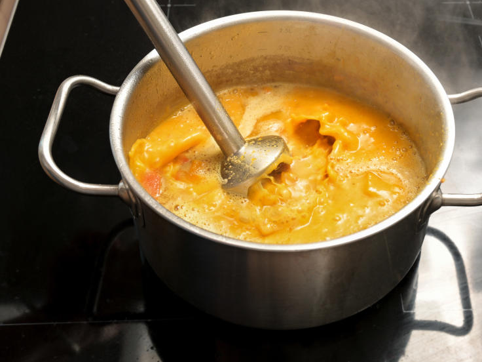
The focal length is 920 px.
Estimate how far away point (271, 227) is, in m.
0.658
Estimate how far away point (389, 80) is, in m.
0.735
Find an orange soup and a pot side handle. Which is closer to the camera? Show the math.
Orange soup: at (299, 194), depth ≈ 68.9 cm
Pot side handle: at (52, 132), depth ≈ 61.8 cm
Comparison: 61.8 < 68.9
Closer to the camera: pot side handle
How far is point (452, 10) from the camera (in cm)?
89.8
